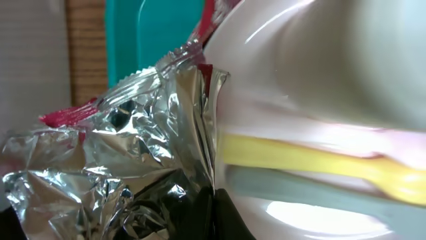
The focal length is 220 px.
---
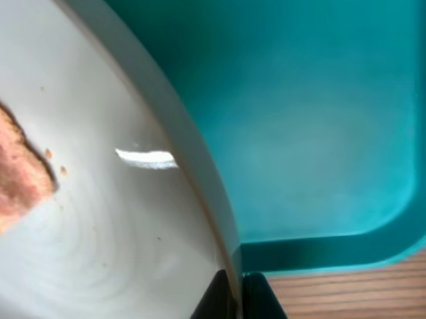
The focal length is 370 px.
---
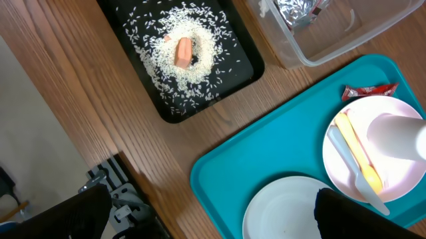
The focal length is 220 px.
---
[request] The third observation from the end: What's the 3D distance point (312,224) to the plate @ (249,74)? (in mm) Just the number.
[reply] 106
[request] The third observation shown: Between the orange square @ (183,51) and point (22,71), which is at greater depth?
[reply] point (22,71)
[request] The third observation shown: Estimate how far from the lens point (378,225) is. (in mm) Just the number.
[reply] 63
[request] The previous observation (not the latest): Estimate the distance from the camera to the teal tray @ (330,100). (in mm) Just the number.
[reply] 171
